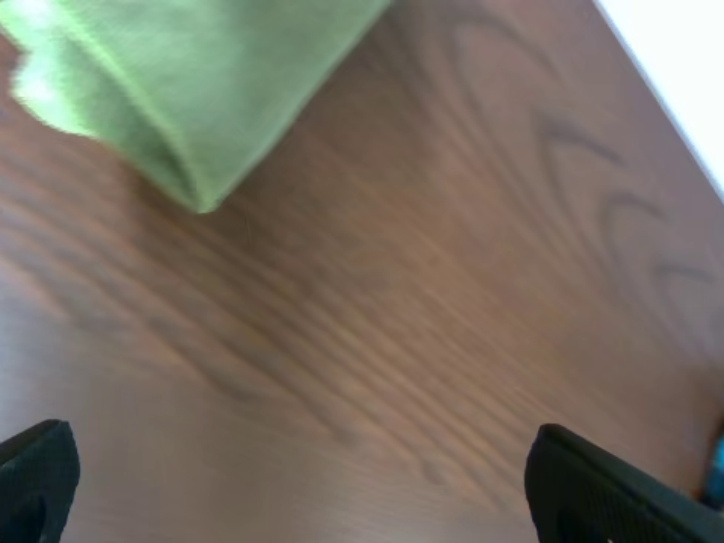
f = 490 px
* **forward gap from fingertips along the gripper's axis to the cloth at x=177, y=77 (metres):** 0.13
* **claw alignment to the cloth at x=177, y=77 (metres; use signs: + is left and up):** 0.04, 0.06
